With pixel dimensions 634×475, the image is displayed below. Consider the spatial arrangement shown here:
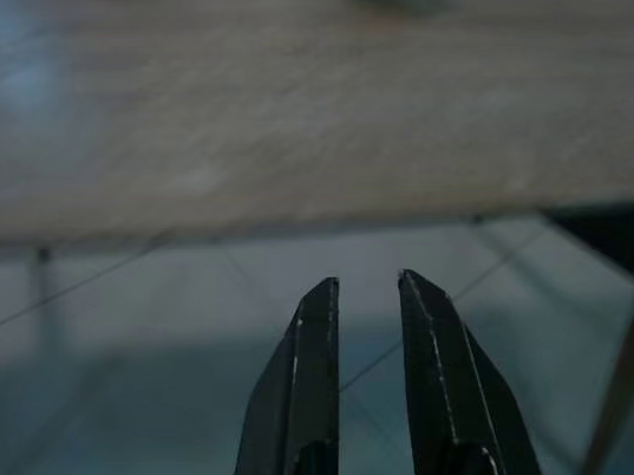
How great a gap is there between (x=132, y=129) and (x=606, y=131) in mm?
280

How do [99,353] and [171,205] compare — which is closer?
[171,205]

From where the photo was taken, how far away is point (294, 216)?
0.217 metres

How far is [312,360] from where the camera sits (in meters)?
0.079

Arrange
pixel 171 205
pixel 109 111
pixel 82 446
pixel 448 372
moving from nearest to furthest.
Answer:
pixel 448 372 < pixel 171 205 < pixel 109 111 < pixel 82 446

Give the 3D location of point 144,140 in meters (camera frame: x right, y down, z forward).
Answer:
(-0.092, -0.052, 0.256)

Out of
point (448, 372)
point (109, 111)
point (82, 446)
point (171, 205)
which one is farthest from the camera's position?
point (82, 446)

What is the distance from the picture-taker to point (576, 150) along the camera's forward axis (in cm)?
27.0

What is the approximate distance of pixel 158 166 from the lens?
0.240 m

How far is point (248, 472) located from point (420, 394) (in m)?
0.032

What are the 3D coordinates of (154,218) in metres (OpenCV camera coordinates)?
(-0.072, -0.009, 0.213)

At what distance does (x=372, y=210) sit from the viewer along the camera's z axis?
0.732 feet

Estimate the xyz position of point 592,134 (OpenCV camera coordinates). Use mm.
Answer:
(167, -63, 284)

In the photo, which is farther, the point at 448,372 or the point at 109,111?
the point at 109,111

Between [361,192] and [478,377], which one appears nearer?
[478,377]

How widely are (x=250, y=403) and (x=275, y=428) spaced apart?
0.41 inches

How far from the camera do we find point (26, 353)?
890 millimetres

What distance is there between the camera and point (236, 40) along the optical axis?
354mm

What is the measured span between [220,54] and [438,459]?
1.053ft

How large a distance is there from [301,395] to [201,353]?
88.1 cm

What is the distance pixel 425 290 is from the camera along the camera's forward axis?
9.5 cm

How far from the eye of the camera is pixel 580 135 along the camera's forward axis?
0.927ft
